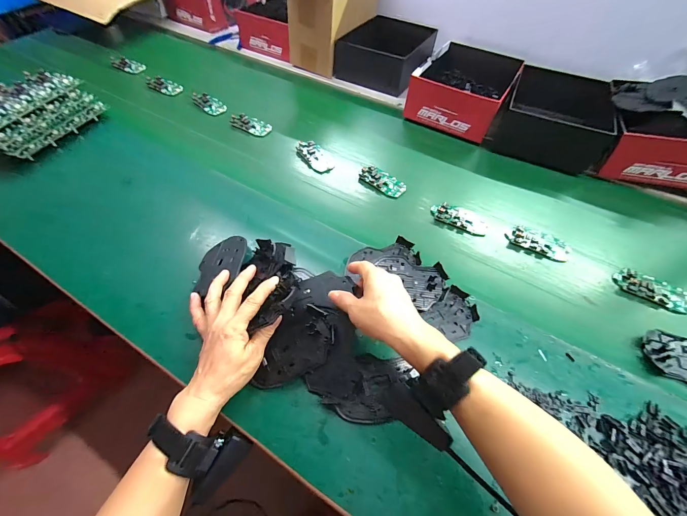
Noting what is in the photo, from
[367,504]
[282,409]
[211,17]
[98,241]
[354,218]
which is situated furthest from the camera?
[211,17]

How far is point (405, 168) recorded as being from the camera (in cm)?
60.4

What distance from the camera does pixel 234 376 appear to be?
1.048 ft

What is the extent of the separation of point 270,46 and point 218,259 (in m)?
0.682

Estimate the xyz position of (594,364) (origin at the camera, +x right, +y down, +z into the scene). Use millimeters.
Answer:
(319, 135, 380)

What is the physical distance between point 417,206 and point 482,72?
0.457m

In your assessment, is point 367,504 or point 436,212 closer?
point 367,504

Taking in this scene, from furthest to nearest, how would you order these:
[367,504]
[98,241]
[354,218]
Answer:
[98,241]
[354,218]
[367,504]

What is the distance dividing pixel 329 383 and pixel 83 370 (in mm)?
1042

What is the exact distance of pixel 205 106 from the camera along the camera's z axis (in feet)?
2.194

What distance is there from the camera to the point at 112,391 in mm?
1015

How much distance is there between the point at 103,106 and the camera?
0.616m

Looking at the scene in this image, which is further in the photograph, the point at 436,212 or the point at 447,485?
the point at 436,212

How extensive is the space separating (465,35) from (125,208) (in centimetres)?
95.0

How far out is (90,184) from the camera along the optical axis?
57.4 cm

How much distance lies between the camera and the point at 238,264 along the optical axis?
412 mm

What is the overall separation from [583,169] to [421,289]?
46.3 cm

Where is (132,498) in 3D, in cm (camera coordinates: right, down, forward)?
(-18.3, 20.8, 25.9)

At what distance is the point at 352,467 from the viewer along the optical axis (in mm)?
317

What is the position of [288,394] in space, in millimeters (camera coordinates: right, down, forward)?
(-64, 160, 351)

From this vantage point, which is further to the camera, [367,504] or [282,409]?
[282,409]

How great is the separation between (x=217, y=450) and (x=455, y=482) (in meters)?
0.251

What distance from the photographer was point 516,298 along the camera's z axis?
44.1cm
